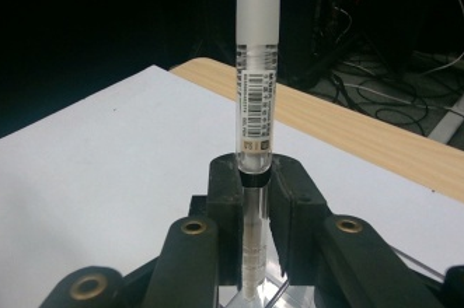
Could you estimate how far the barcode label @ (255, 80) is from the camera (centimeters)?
8.0cm.
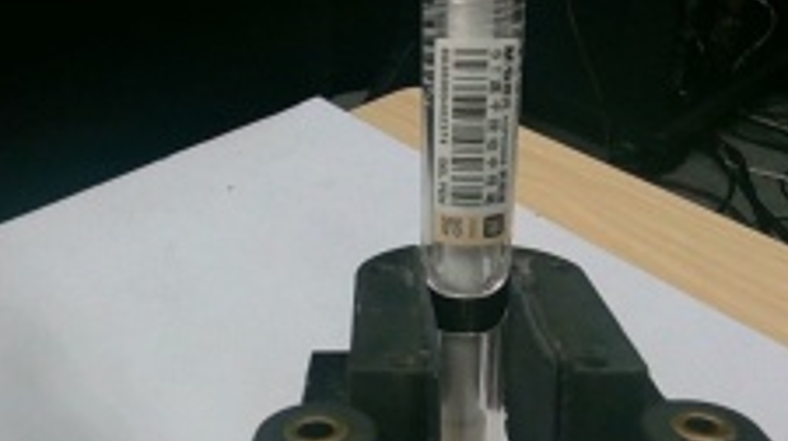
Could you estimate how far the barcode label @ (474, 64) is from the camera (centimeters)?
8.0cm.
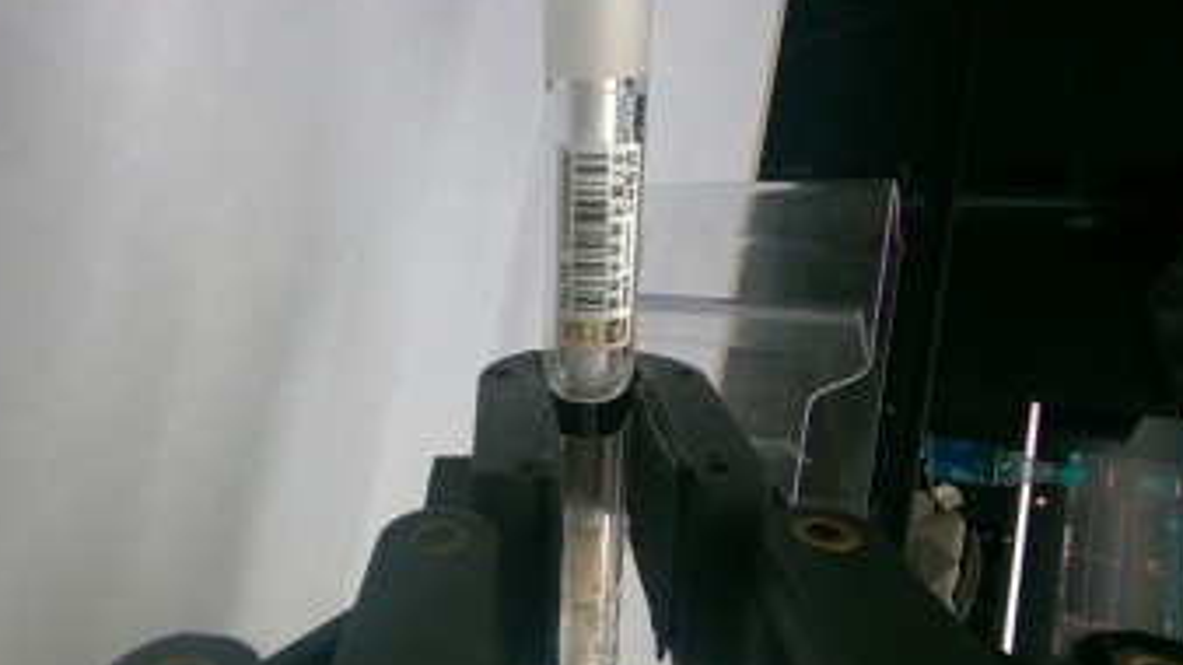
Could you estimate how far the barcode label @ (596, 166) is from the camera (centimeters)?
7.9cm.
